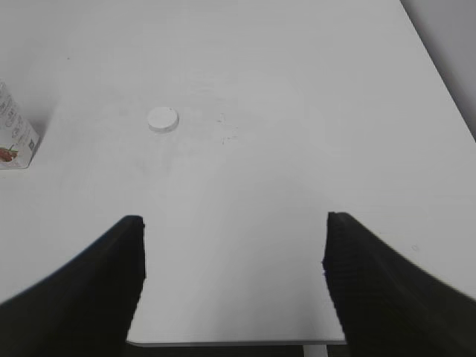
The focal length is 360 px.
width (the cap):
41 mm
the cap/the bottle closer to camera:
the bottle
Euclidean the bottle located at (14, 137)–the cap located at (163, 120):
168 mm
